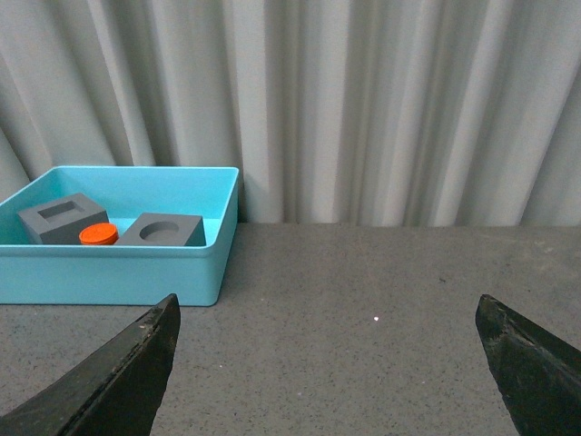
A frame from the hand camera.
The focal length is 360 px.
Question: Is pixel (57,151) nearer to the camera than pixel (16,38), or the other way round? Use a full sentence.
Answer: In the comparison between pixel (16,38) and pixel (57,151), the closer to the camera is pixel (16,38).

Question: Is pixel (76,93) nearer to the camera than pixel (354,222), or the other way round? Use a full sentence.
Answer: In the comparison between pixel (354,222) and pixel (76,93), the closer to the camera is pixel (76,93).

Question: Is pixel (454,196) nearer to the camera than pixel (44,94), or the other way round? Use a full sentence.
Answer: In the comparison between pixel (44,94) and pixel (454,196), the closer to the camera is pixel (44,94).

